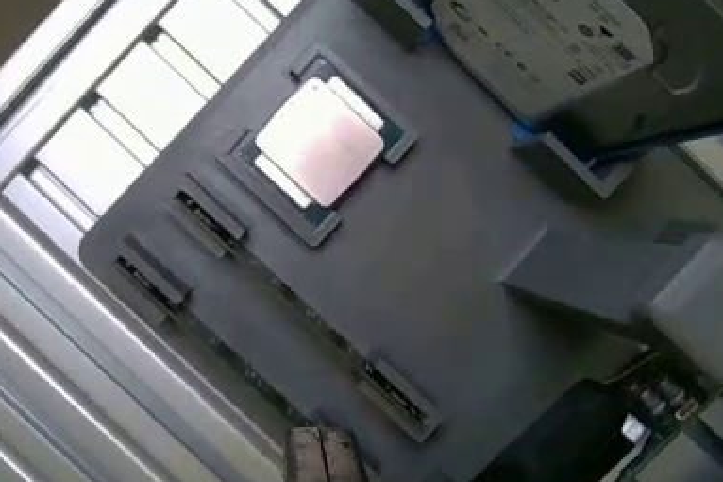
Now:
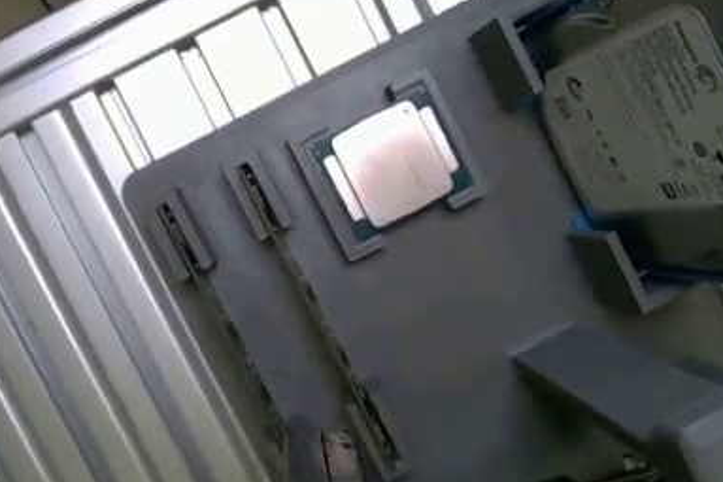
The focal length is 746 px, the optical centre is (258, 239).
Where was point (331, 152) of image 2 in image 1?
[258, 151]
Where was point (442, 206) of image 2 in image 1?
[382, 165]
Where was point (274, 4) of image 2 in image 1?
[160, 31]
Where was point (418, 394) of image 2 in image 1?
[424, 349]
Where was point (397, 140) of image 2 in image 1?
[316, 118]
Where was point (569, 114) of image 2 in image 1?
[466, 36]
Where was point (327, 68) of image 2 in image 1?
[230, 74]
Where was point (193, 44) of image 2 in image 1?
[97, 96]
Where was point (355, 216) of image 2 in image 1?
[303, 203]
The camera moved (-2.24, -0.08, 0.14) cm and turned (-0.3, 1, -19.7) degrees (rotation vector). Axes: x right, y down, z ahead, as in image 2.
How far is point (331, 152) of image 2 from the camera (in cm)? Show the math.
Match in image 1: (258, 151)
Lens distortion: small
Corrected for the turn = (258, 151) rotated by (0.3, -1, 19.7) degrees = (276, 150)
Parallax in x = 276 - 331 = -55 px
Pixels from centre = 276 - 258 = 18 px
Depth = (focal length * move right - pixels from centre * move ahead) / parallax = (746 * (-2.24) - 18 * 0.14) / (-55) = (-1671.04 - 2.52) / (-55) = -1673.56 / (-55) = 30.4 cm
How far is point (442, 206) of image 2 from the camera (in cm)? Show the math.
Match in image 1: (382, 165)
Lens distortion: small
Corrected for the turn = (382, 165) rotated by (0.3, -1, 19.7) degrees = (387, 205)
Parallax in x = 387 - 442 = -55 px
Pixels from centre = 387 - 258 = 129 px
Depth = (focal length * move right - pixels from centre * move ahead) / parallax = (746 * (-2.24) - 129 * 0.14) / (-55) = (-1671.04 - 18.06) / (-55) = -1689.1 / (-55) = 30.7 cm
